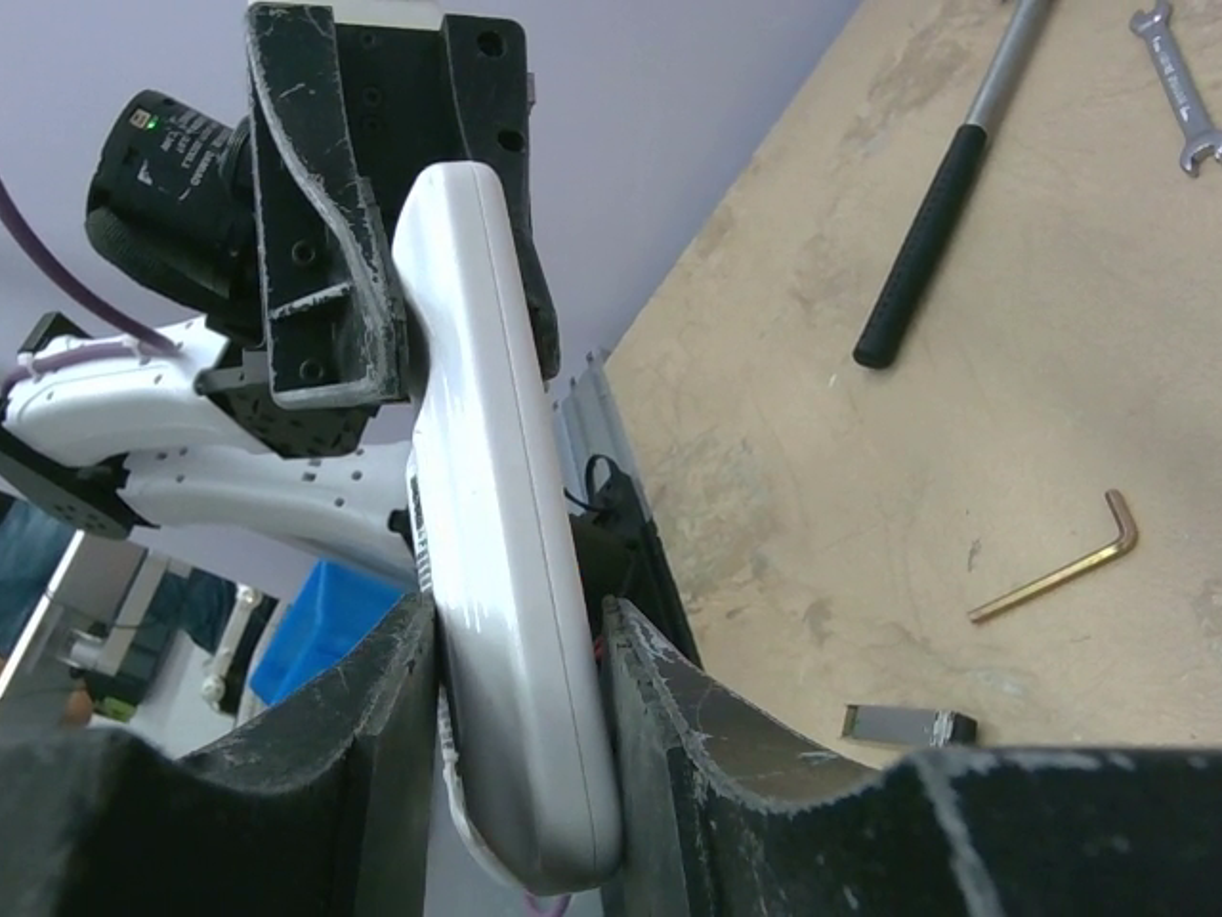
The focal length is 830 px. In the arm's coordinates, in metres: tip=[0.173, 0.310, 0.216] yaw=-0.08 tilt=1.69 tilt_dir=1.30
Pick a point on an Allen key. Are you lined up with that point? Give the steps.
Allen key: at (1116, 549)
Going straight down, the gripper lands at: (528, 616)
Gap right in the image ≈ 0.048 m
Gap up in the image ≈ 0.095 m
Image right, in the arm's axes = (cos(yaw), sin(yaw)) = (cos(-0.08), sin(-0.08)) = (0.997, -0.080)
Image up, in the arm's axes = (-sin(yaw), cos(yaw)) = (0.080, 0.997)
Move = gap right × image right + gap up × image up = 0.048 × (0.997, -0.080) + 0.095 × (0.080, 0.997) = (0.055, 0.091) m
Target = tip + move = (0.173, 0.310) + (0.055, 0.091) = (0.228, 0.401) m
Length of the move = √(0.055² + 0.091²) = 0.106 m
Lined up (within 0.02 m)? 0.106 ≥ 0.02, so no
